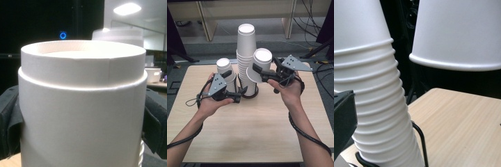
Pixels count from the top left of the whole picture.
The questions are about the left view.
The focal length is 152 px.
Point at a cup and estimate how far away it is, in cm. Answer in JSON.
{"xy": [83, 104], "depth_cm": 5.6}
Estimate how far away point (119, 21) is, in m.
4.56
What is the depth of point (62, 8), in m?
1.43
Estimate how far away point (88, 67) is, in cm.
5.3
